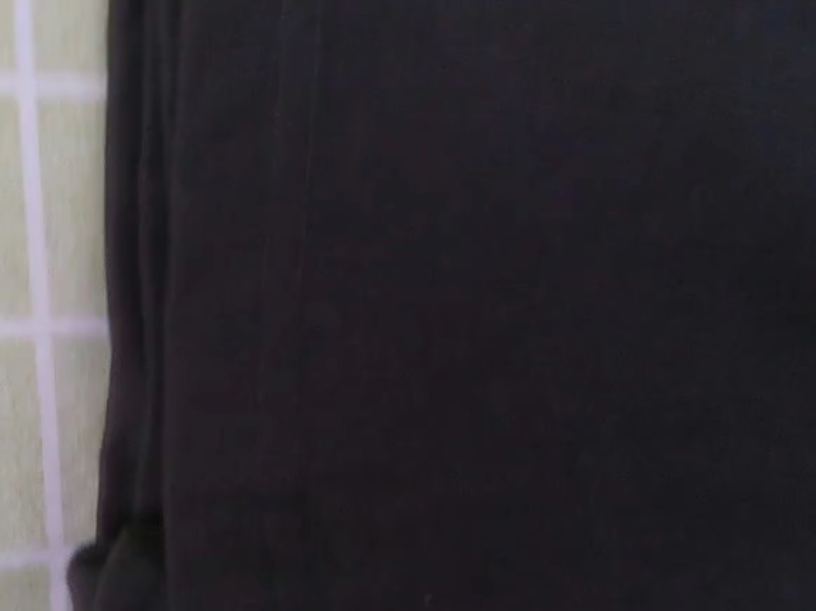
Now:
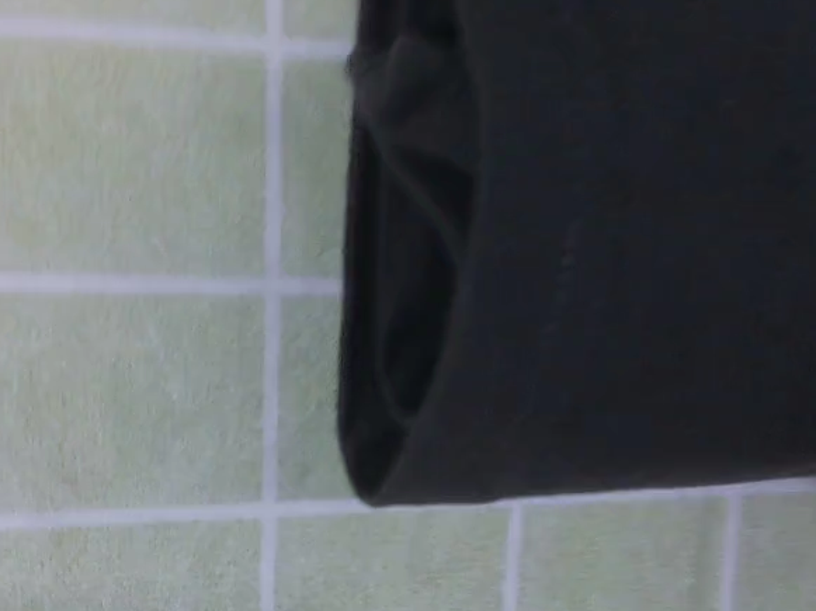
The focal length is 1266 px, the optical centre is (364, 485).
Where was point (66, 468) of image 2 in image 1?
out of view
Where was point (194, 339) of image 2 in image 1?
out of view
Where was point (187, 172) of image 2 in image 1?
out of view
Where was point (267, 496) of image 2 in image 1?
out of view
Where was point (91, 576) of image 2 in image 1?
out of view
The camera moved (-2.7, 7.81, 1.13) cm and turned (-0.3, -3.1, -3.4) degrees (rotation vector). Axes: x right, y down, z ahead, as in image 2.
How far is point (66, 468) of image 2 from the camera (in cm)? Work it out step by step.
In image 1: out of view, so can't triangulate
Estimated depth ≈ 20.6 cm
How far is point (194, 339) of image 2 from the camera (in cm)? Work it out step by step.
In image 1: out of view, so can't triangulate
Estimated depth ≈ 20.9 cm
